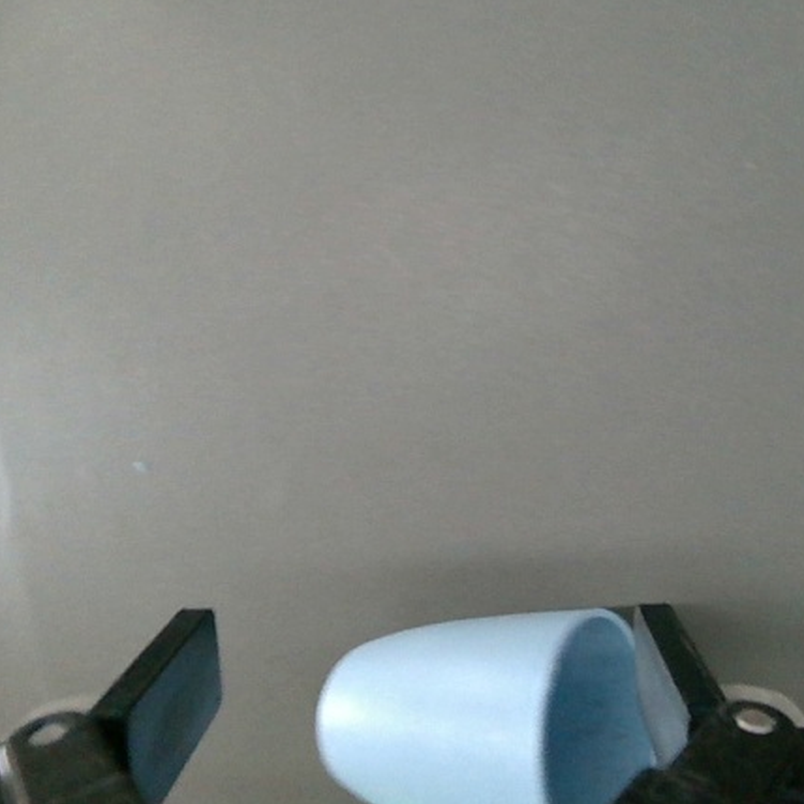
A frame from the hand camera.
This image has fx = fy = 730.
The approach depth from the fingertips to the cup is about 0.048m.
Seen from the wrist camera, the cup is offset from the fingertips by 0.017m to the right.
